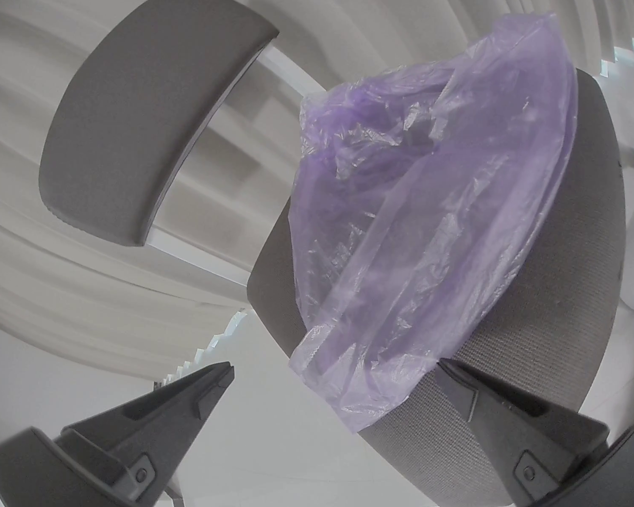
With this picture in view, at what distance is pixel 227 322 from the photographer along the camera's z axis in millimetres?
1192

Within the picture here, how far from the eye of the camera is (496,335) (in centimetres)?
9.2

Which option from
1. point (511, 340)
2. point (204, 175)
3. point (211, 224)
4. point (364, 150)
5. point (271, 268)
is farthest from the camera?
point (211, 224)

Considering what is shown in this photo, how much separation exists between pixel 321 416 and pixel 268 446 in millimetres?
323

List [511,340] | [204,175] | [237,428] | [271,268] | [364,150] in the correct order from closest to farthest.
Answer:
[511,340]
[364,150]
[271,268]
[204,175]
[237,428]

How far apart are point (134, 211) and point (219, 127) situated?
0.28m

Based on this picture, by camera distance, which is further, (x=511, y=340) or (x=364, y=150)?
(x=364, y=150)

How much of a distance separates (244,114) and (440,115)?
1.214 feet

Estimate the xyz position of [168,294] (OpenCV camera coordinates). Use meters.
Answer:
(-0.672, 0.182, 0.877)

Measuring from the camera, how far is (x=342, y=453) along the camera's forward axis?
503 mm

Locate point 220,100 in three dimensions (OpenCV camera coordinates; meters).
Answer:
(-0.137, -0.214, 0.255)

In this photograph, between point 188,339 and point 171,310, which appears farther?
point 188,339

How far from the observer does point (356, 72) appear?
0.36 metres

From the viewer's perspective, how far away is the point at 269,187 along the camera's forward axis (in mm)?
556

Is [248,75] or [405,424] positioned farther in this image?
[248,75]

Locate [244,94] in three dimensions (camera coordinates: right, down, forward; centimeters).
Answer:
(-13.7, -29.5, 34.3)

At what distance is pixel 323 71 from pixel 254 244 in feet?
1.63

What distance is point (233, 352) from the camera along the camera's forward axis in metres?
1.12

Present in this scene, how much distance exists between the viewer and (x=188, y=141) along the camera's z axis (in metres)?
0.24

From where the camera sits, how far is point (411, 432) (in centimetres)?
9.8

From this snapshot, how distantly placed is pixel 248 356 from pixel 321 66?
45.98 inches

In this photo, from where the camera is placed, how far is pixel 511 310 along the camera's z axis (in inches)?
3.57

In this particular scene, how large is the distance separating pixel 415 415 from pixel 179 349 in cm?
160.8
